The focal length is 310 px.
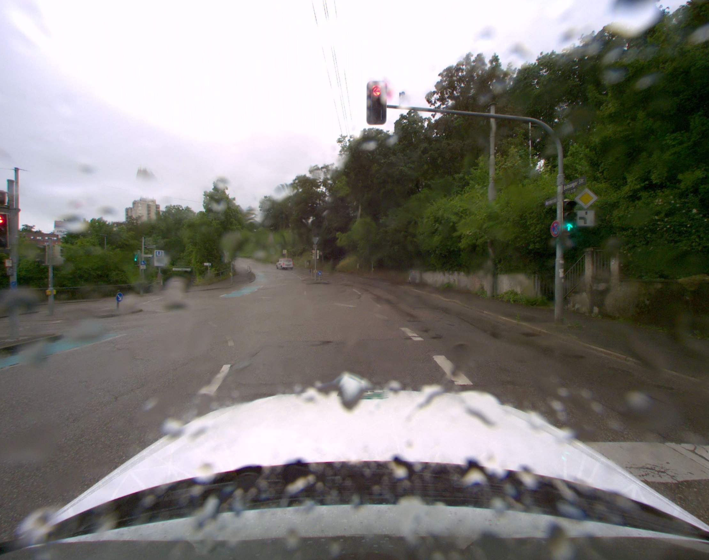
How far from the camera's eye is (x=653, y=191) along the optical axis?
7.56 m

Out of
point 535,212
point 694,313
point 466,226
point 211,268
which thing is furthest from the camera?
point 211,268

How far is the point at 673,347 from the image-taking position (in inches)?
222

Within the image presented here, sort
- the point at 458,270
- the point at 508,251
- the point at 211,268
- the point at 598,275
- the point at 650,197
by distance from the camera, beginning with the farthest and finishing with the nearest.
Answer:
the point at 211,268 → the point at 458,270 → the point at 508,251 → the point at 598,275 → the point at 650,197

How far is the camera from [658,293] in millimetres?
7261

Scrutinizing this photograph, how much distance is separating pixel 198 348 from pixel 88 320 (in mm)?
9105

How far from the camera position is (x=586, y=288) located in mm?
9471

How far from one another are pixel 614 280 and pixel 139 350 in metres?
12.0

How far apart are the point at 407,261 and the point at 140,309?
2033 cm

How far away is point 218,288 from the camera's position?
26.7 m

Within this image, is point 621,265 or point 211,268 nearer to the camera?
point 621,265

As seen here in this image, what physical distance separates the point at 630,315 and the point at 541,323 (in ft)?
7.21

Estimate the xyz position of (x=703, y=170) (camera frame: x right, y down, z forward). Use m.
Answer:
(7.72, -2.40, 6.69)

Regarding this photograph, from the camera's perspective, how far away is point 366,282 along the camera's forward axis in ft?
98.9

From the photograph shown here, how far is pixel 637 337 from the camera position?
21.3ft

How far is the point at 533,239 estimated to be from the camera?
11673 millimetres

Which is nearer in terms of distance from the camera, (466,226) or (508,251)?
(508,251)

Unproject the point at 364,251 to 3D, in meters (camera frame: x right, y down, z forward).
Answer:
(1.24, -3.47, 37.48)

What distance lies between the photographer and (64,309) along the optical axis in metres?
16.8

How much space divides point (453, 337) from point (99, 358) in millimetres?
7432

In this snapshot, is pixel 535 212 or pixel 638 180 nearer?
pixel 638 180

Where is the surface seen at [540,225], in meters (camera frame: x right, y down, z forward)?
(6.42, -1.88, 10.57)

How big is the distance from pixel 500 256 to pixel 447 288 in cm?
618
